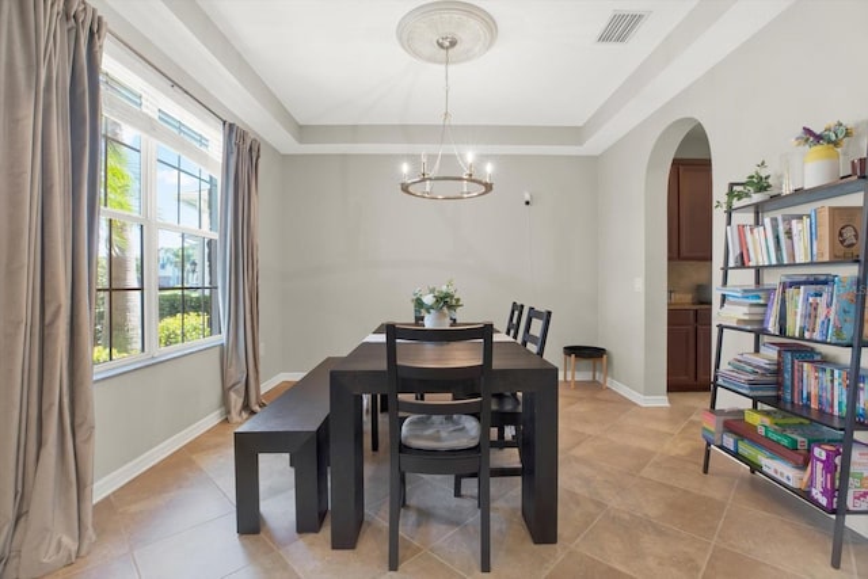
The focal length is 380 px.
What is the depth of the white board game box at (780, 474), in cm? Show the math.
Edge pixels: (760, 462), (804, 481)
Real size ≈ 22.7 cm
Size in pixels = √((804 - 760)² + (481 - 462)²) = 48 px
Distance = focal length · real size / size in pixels = 380 · 22.7 / 48 = 179.7 cm
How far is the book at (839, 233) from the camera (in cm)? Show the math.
Edge pixels: (839, 206), (839, 260)
Real size ≈ 23.3 cm
Size in pixels = 260 - 206 = 54 px
Distance = focal length · real size / size in pixels = 380 · 23.3 / 54 = 164.0 cm
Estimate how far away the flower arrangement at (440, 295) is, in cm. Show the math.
Edge pixels: (413, 307), (459, 295)
Real size ≈ 32.4 cm
Size in pixels = √((459 - 413)² + (307 - 295)²) = 48 px
Distance = focal length · real size / size in pixels = 380 · 32.4 / 48 = 256.5 cm
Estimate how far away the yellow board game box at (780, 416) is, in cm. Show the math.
Edge pixels: (744, 420), (810, 421)
Real size ≈ 34.6 cm
Size in pixels = √((810 - 744)² + (421 - 420)²) = 66 px
Distance = focal length · real size / size in pixels = 380 · 34.6 / 66 = 199.2 cm
